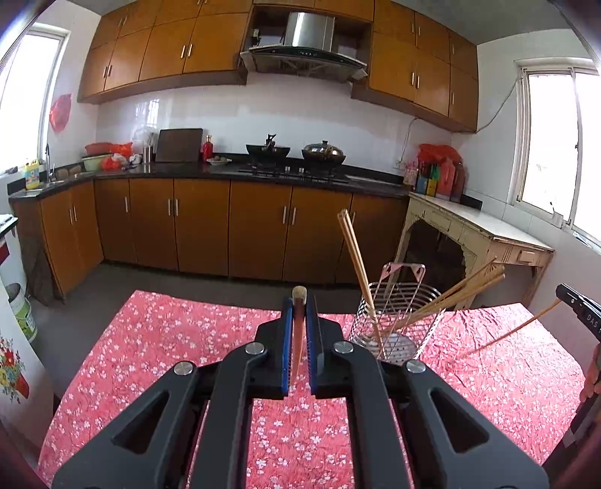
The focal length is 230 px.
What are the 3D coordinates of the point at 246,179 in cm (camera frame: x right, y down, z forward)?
(-31.1, -37.9, 128.9)

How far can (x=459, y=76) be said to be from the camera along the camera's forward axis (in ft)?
3.963

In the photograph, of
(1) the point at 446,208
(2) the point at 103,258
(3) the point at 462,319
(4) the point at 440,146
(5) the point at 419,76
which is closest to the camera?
(3) the point at 462,319

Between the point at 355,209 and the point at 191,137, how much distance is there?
1398 mm

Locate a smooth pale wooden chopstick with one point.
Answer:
(299,331)

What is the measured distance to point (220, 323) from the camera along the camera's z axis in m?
0.392

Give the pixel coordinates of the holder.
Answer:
(398, 316)

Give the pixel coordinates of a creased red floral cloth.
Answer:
[169,339]

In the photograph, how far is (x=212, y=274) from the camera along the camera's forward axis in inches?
60.48

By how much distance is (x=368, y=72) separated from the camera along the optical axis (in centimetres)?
124.6

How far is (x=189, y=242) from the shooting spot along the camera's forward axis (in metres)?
1.418

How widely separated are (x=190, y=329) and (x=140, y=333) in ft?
0.316

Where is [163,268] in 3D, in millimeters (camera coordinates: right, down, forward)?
(-1003, 174, 1485)

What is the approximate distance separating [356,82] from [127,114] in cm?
205.8

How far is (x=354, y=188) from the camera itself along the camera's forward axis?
1368mm

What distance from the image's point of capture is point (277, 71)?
1438 mm

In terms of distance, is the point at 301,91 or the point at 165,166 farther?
the point at 301,91

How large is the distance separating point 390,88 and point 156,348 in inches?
71.77

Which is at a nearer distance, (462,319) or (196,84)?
(462,319)

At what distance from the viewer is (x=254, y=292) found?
1505 millimetres
